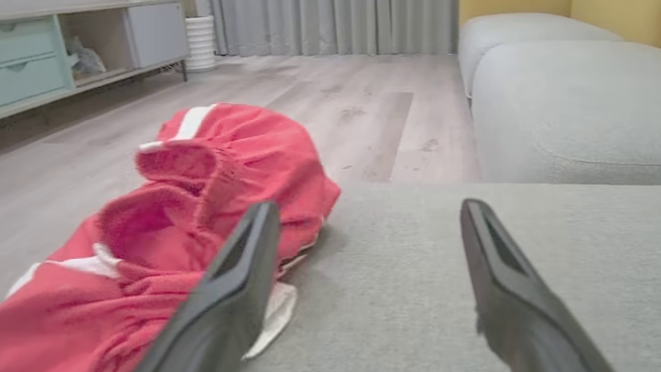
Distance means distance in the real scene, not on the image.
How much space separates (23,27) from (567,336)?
7.463 ft

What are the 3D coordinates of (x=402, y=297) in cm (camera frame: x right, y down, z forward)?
(4.6, 7.0, 28.9)

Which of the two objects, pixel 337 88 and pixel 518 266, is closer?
pixel 518 266

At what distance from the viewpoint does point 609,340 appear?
0.779 feet

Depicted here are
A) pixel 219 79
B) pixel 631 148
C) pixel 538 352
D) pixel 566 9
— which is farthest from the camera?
pixel 219 79

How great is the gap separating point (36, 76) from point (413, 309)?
213.7 centimetres

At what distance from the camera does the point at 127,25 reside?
8.010 ft

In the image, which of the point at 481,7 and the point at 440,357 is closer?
the point at 440,357

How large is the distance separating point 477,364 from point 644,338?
0.306ft

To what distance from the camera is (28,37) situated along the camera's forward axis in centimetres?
188.9

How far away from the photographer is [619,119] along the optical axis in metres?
0.658

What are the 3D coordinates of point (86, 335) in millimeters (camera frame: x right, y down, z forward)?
(-124, 76, 244)

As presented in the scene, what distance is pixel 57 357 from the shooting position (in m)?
0.232

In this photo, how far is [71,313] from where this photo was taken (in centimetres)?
24.4

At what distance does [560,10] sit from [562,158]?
7.637ft

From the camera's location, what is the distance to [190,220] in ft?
0.928

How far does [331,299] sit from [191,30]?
3204 millimetres

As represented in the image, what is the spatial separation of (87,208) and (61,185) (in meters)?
0.254

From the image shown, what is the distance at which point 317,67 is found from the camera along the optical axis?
10.687 ft

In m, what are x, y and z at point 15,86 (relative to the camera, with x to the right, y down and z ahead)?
(-1.215, -0.387, 1.850)

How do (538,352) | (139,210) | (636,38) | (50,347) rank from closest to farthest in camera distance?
1. (538,352)
2. (50,347)
3. (139,210)
4. (636,38)

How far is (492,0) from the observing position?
2.636 meters

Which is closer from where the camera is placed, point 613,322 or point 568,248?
point 613,322
